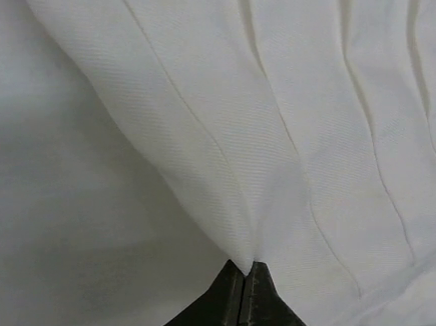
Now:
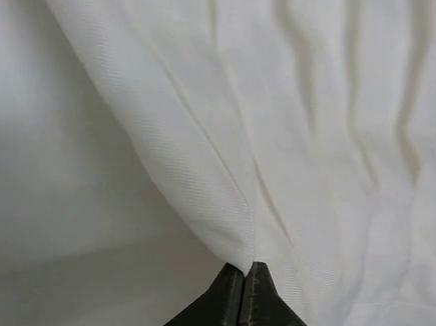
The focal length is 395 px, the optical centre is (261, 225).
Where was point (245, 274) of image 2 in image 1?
on the gripper
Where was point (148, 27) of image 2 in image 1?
out of view
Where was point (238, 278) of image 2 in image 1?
on the gripper
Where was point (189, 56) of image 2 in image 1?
out of view
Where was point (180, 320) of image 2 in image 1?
on the gripper
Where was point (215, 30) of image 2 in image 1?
out of view
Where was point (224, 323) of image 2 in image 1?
on the gripper
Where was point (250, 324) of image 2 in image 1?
on the gripper
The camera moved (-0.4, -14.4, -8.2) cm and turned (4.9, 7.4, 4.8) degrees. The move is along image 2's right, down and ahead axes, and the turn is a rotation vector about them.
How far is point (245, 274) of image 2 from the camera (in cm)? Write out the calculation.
Same point in image 1: it moves with the camera, so can't triangulate
Estimated depth ~ 12.6 cm
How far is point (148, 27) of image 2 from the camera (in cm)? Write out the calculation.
Same point in image 1: out of view, so can't triangulate
Estimated depth ~ 13.8 cm
